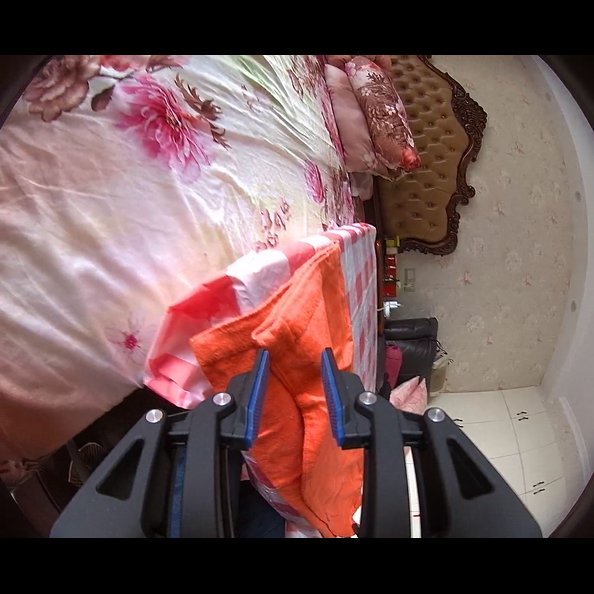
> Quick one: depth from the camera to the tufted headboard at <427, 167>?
117.7 cm.
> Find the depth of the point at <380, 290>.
123.2 cm.
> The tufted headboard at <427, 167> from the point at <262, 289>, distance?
163.9 cm.
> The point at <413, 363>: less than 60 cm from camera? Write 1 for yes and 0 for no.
0
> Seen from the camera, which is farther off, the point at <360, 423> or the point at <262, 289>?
The point at <262, 289>.
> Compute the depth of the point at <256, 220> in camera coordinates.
32.9 cm.
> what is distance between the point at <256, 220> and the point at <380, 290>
105.0 cm.
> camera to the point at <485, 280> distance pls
130.8 cm.
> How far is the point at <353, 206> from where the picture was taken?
108.0 cm.
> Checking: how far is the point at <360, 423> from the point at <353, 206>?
116.7 cm.
